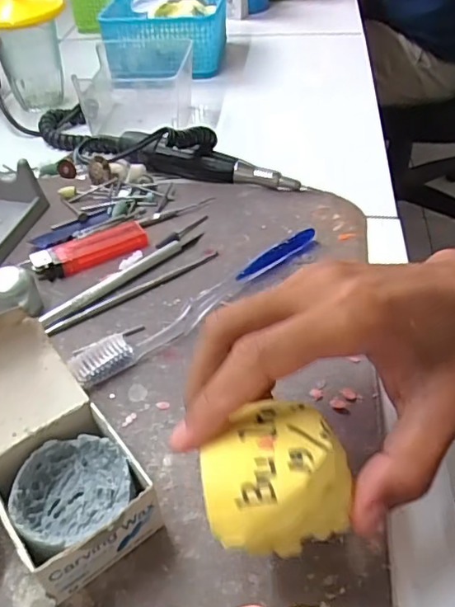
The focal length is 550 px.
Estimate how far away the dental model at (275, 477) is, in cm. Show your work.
Opposite edges: (279, 400), (280, 557)
Physical size across the line of sight ≈ 5.7 cm
Apparent size = sqrt((280 - 279)^2 + (557 - 400)^2) = 157 px
Depth = focal length * physical size / apparent size = 550 * 5.7 / 157 = 20.0 cm
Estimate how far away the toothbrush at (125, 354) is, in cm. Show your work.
Opposite edges: (71, 373), (315, 241)
Physical size across the line of sight ≈ 17.0 cm
Apparent size = sqrt((315 - 71)^2 + (373 - 241)^2) = 277 px
Depth = focal length * physical size / apparent size = 550 * 17.0 / 277 = 33.8 cm
